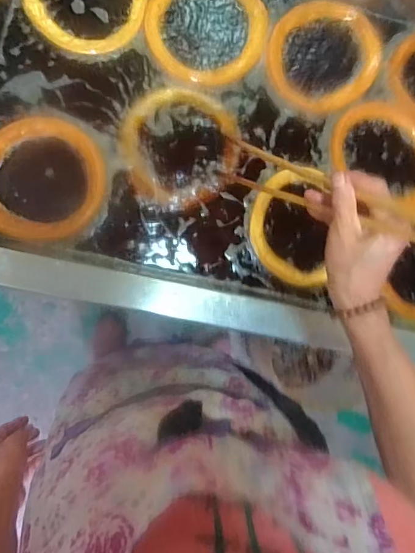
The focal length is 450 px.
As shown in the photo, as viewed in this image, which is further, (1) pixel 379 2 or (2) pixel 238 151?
(1) pixel 379 2

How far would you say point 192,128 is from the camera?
0.633m

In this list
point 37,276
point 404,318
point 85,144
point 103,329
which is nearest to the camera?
point 37,276

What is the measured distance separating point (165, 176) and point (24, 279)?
24.0 cm

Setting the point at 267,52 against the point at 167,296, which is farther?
the point at 267,52

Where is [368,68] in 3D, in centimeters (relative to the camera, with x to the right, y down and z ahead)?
(25.4, -33.4, 68.6)

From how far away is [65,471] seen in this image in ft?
1.400

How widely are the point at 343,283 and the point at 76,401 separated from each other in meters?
0.364

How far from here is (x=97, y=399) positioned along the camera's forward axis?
1.814 feet

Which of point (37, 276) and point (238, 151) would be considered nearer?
point (37, 276)

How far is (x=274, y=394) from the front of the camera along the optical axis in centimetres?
57.4

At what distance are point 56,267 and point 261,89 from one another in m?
0.400

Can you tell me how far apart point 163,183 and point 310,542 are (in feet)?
1.621

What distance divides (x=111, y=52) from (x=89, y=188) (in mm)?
202

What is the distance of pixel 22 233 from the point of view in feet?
1.986

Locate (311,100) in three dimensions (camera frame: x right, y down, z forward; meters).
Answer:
(0.161, -0.280, 0.680)

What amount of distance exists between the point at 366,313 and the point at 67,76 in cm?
50.5

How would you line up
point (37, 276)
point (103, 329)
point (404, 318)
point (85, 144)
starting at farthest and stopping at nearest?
point (103, 329), point (404, 318), point (85, 144), point (37, 276)

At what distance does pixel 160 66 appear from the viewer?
635 mm

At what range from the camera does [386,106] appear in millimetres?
686

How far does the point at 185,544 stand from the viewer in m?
0.246

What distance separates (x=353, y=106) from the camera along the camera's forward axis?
0.689 meters

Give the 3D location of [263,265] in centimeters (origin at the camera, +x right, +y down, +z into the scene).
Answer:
(8.0, -2.3, 65.2)
